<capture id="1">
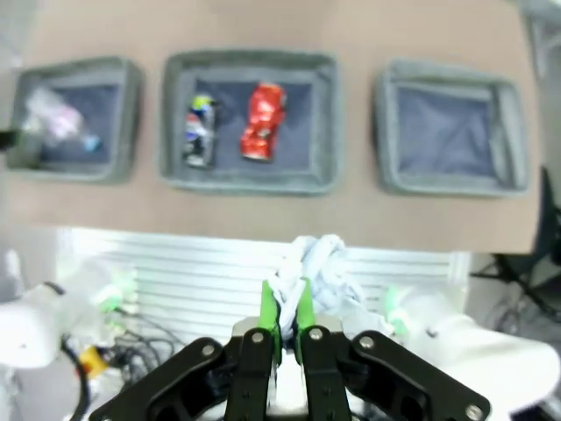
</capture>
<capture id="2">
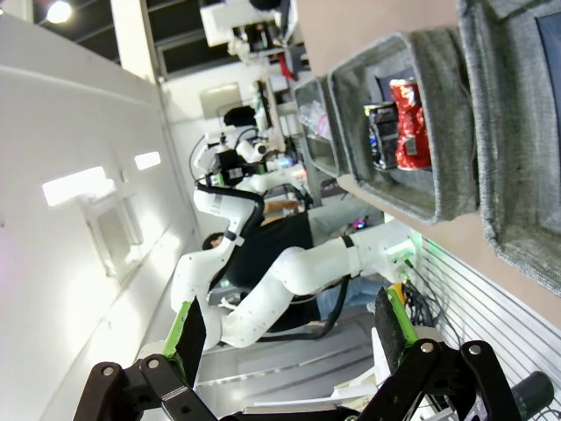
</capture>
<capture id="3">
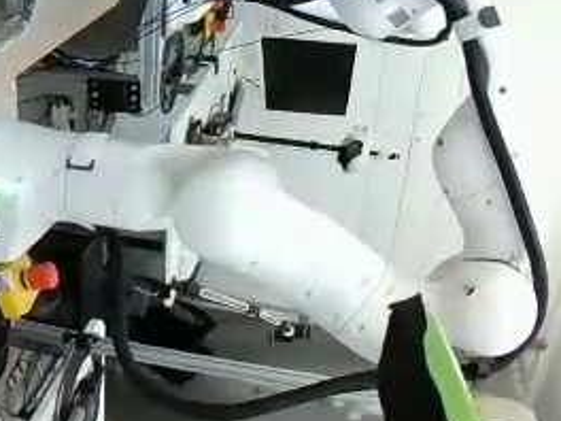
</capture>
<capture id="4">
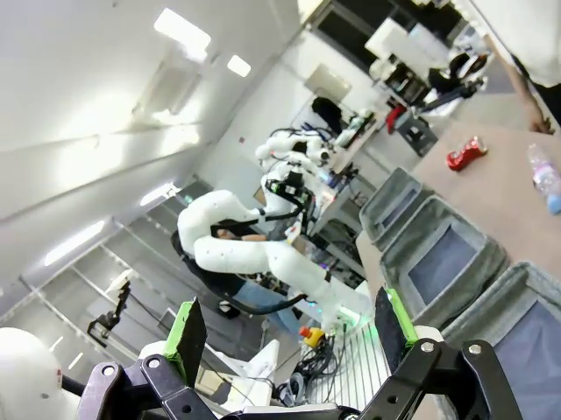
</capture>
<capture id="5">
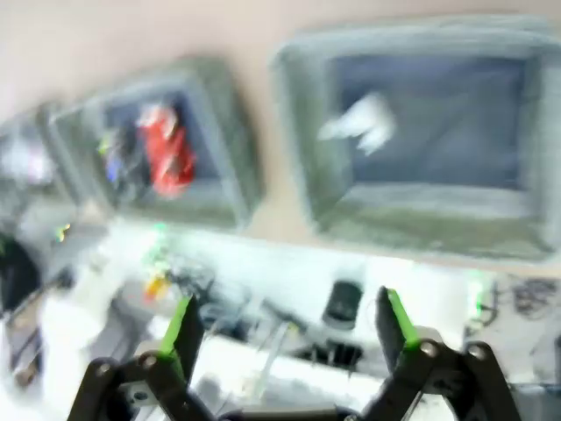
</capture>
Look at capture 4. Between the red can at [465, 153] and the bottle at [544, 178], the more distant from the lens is the red can.
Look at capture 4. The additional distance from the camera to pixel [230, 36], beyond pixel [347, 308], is 268.0 centimetres.
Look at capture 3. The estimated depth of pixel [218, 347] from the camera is 416.2 centimetres.
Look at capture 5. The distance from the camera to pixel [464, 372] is 8.4 centimetres.
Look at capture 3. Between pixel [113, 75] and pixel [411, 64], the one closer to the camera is pixel [113, 75].
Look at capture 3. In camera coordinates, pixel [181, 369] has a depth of 396.3 centimetres.
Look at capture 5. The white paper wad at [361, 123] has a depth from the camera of 31.5 centimetres.
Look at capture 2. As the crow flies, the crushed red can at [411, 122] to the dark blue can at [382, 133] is 9.7 centimetres.
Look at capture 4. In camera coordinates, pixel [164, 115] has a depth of 364.4 centimetres.
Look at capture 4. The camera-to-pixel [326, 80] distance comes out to 611.7 centimetres.
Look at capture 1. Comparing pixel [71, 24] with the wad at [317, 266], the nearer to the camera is the wad at [317, 266].
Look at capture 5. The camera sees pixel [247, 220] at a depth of 39.8 centimetres.
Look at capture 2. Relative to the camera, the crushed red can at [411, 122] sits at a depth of 39.4 centimetres.
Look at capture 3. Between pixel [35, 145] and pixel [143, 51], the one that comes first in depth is pixel [35, 145].
